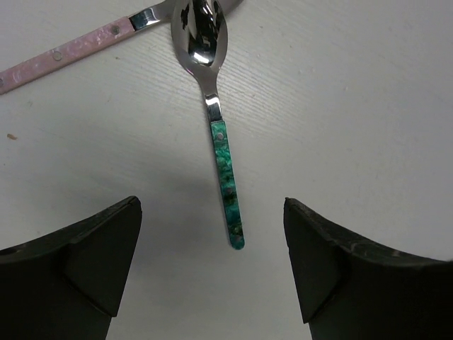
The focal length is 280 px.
### How far in front of the end effector tip, along its axis, is the small spoon at (199,25)?
The axial distance from the jaws to the small spoon at (199,25) is 12.1 centimeters.

### Camera view: the handle at (227,183) left or right of the gripper?
For alignment with the handle at (227,183), the direction of travel is right.

### Is the robot's tool lined up with the small spoon at (199,25), allowing 3 centimeters of error?
Nope

### Going 10 centimeters along the direction the fingers point: short of the handle at (227,183) still?
Nope

